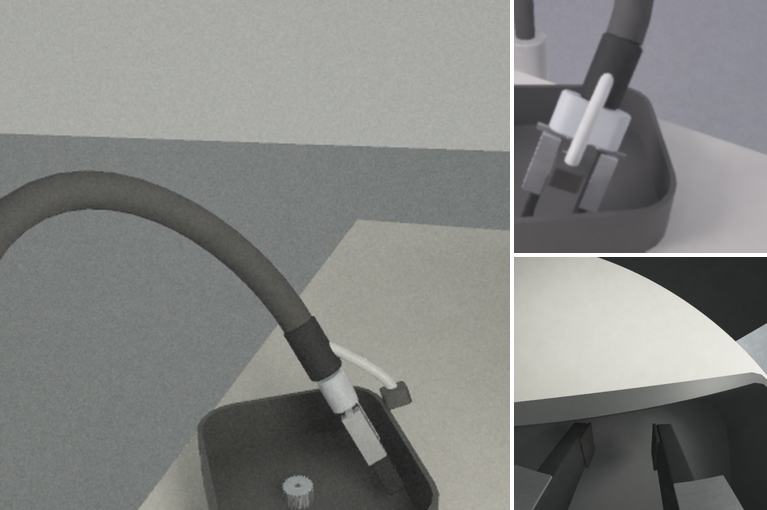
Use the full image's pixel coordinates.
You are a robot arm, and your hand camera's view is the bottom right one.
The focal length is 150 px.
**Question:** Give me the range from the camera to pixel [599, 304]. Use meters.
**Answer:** 0.140 metres

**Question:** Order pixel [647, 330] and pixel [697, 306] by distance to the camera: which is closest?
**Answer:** pixel [647, 330]

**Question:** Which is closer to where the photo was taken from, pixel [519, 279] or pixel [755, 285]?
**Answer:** pixel [519, 279]

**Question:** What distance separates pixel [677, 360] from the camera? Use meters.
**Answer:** 0.156 metres

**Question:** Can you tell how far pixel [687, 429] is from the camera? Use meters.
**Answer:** 0.137 metres

